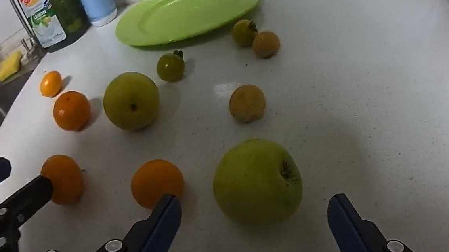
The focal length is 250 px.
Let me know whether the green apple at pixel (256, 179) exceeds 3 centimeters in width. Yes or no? yes
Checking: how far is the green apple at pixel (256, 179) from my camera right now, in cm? 11.6 centimeters
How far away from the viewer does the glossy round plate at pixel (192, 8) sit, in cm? 33.3 centimeters
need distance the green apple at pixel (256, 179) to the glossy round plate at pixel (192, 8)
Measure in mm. 317 millimeters
